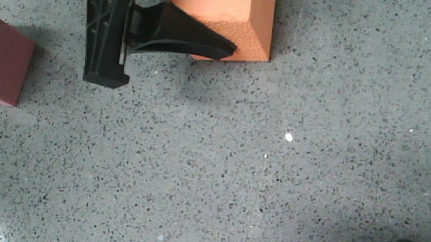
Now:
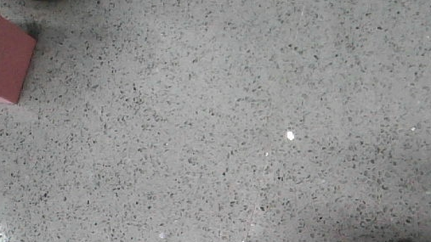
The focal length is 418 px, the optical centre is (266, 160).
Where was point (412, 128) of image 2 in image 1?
[411, 129]
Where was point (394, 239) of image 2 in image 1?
[392, 240]
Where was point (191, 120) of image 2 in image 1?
[190, 122]
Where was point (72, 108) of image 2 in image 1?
[71, 110]
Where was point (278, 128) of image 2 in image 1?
[276, 130]
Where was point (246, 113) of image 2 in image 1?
[245, 115]
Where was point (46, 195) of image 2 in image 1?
[45, 197]
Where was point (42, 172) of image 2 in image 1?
[42, 175]
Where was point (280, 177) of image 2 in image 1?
[278, 179]
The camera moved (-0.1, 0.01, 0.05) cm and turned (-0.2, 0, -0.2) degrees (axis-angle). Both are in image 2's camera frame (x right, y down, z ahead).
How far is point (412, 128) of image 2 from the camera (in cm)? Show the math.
In image 1: (411, 129)
Lens distortion: small
Corrected for the turn = (411, 129) rotated by (0.2, 0, 0.2) degrees = (411, 128)
Parallax in x = 411 − 412 = -1 px, too small to triangulate
Estimated depth ≈ 28.5 cm
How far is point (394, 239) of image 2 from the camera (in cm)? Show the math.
In image 1: (392, 240)
Lens distortion: small
Corrected for the turn = (392, 240) rotated by (0.2, 0, 0.2) degrees = (392, 239)
Parallax in x = 392 − 394 = -2 px, too small to triangulate
Estimated depth ≈ 27.1 cm
